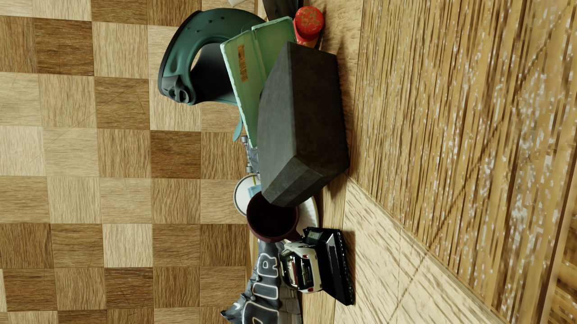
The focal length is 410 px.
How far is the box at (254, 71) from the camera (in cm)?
68.5
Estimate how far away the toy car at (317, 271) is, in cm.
57.0
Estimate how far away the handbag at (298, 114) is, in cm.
61.4
